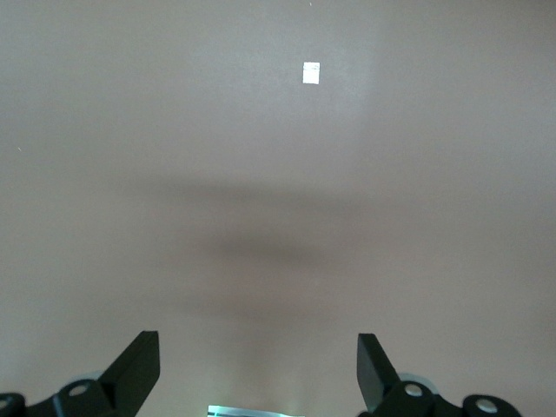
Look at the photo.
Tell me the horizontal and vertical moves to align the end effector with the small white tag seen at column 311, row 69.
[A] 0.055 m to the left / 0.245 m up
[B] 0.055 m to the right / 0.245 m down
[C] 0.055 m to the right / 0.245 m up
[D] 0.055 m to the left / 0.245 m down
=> C
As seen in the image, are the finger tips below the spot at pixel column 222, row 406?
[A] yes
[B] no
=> B
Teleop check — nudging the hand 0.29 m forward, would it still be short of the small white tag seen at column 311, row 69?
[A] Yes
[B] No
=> A
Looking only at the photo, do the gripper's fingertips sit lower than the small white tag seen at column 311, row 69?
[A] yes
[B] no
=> A
